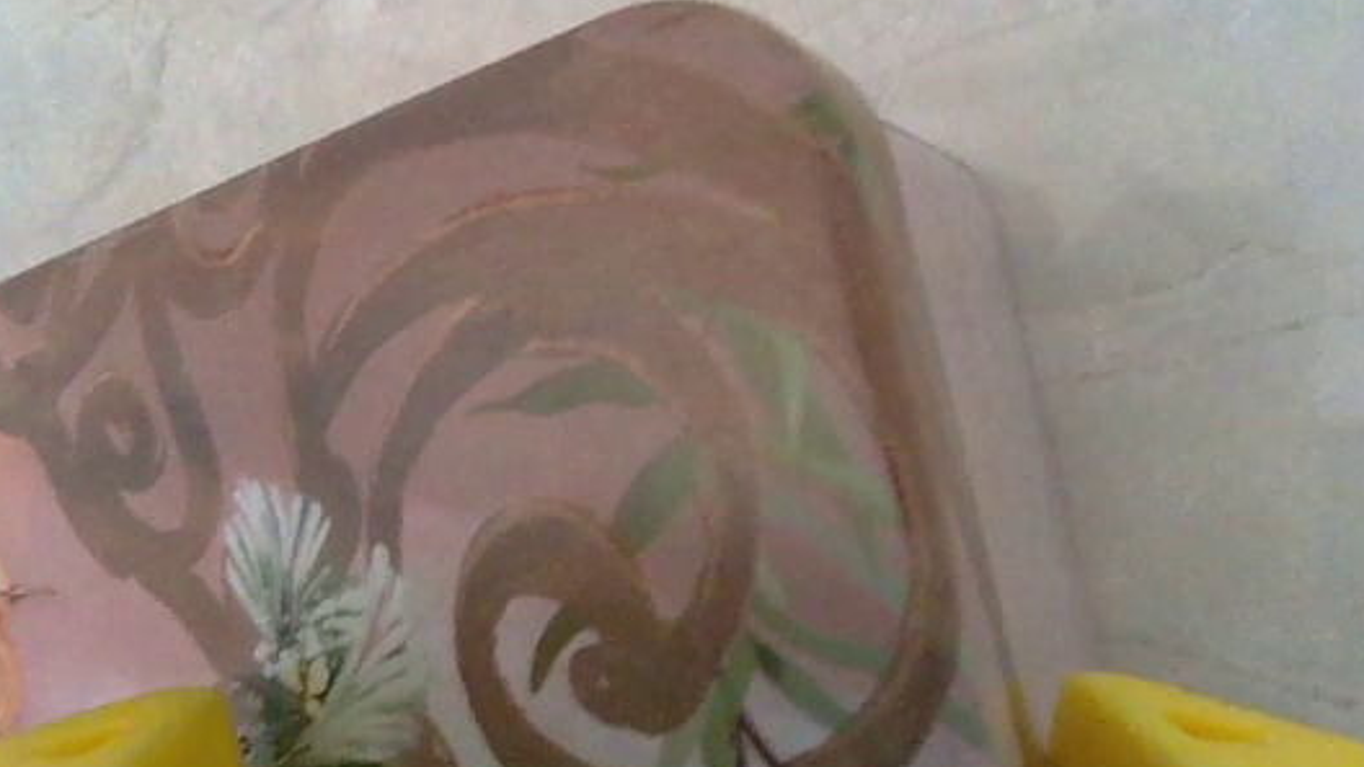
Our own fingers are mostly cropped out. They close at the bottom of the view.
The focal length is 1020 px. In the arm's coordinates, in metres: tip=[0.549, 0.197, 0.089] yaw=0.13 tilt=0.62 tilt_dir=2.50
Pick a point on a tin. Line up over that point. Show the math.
Tin: pixel (631, 429)
Where the gripper would land: (634, 737)
Gap right in the picture ≈ 0.002 m
Gap up in the picture ≈ 0.029 m
Picture right, in the arm's axes = (cos(yaw), sin(yaw)) = (cos(0.13), sin(0.13)) = (0.992, 0.130)
Picture up, in the arm's axes = (-sin(yaw), cos(yaw)) = (-0.130, 0.992)
Move = gap right × picture right + gap up × picture up = 0.002 × (0.992, 0.130) + 0.029 × (-0.130, 0.992) = (-0.002, 0.029) m
New position = tip + move = (0.549, 0.197) + (-0.002, 0.029) = (0.547, 0.226) m
Distance to move = √((-0.002)² + 0.029²) = 0.029 m
Lined up to begin with (within 0.02 m)? 0.029 ≥ 0.02, so no
